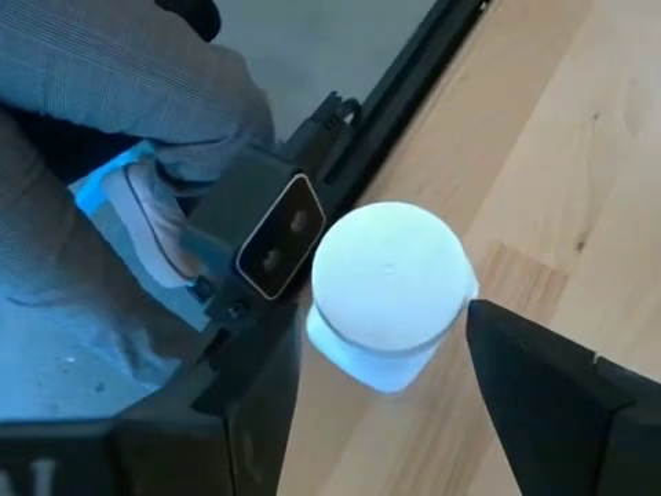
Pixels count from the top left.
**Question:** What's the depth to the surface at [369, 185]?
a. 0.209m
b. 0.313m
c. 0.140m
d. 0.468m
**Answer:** a

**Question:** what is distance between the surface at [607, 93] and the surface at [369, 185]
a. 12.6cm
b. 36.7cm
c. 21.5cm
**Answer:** a

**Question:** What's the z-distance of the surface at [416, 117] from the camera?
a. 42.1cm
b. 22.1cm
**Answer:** b

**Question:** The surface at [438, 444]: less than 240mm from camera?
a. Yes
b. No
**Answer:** a

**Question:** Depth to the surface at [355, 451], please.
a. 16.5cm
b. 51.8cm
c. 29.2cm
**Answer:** a

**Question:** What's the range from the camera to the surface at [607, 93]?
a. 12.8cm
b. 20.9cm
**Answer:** b

